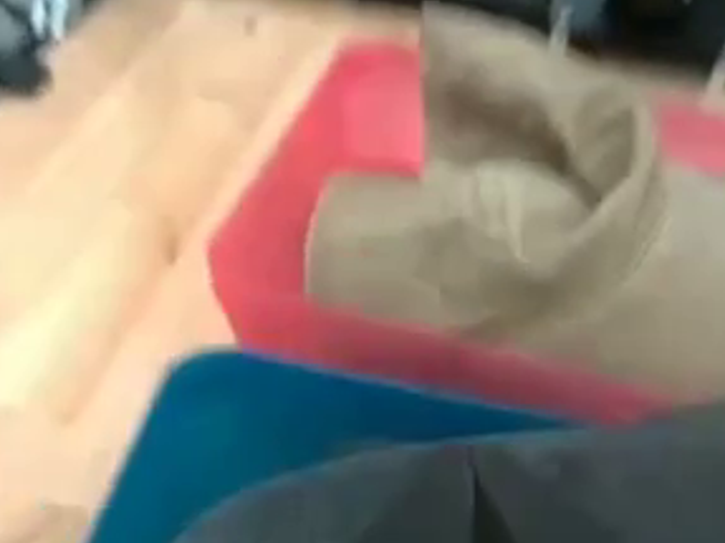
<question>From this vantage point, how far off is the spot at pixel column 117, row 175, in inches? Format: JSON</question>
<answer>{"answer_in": 17.5}</answer>
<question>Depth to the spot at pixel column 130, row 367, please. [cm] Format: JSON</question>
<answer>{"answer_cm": 35.3}</answer>
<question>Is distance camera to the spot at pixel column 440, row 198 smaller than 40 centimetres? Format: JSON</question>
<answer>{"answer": true}</answer>
